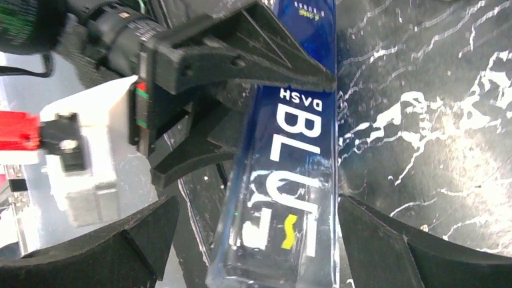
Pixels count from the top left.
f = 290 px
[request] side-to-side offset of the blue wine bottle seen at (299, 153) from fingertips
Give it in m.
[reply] right 0.024 meters
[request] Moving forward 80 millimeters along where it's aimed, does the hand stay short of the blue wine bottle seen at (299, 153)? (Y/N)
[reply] N
